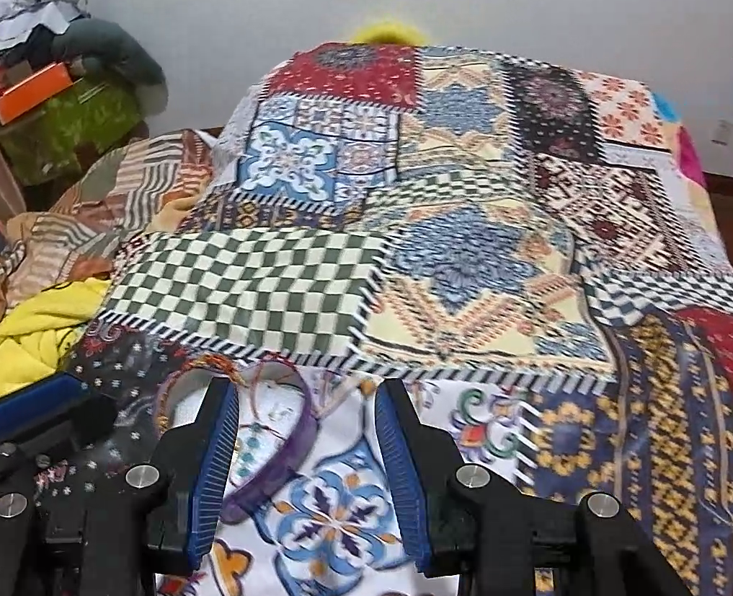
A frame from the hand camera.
Given pixel [219, 465] and pixel [638, 127], return the one farther from the camera.
Answer: Farther: pixel [638, 127]
For this image, determine the depth of pixel [343, 60]. (in centimetres)
Answer: I'd estimate 66.0 centimetres.
depth of pixel [120, 462]
(in centimetres)
Answer: Depth: 25.3 centimetres.
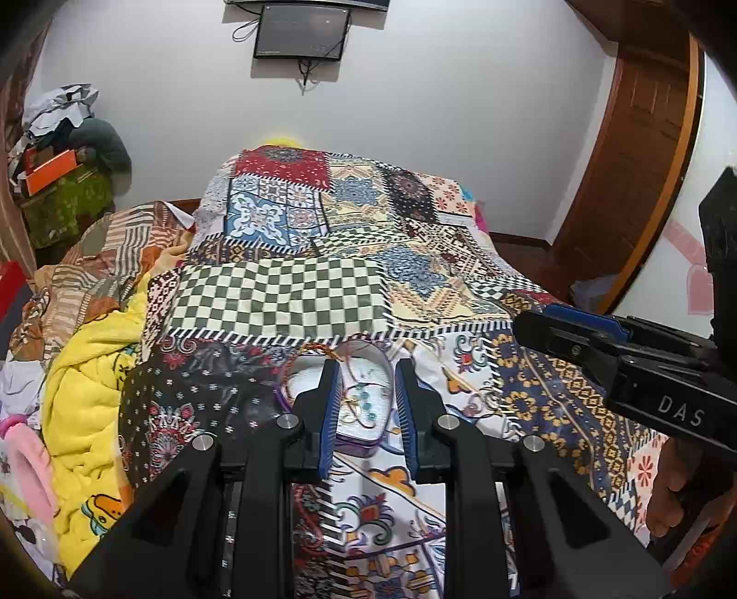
Given pixel [172, 382] and pixel [192, 324], return the one farther from the camera.
Answer: Farther: pixel [192, 324]
For this image, determine the depth of pixel [158, 387]. (in centimetres)
Answer: I'd estimate 19.6 centimetres.
depth of pixel [295, 69]
(in centimetres)
Answer: Depth: 95.9 centimetres.
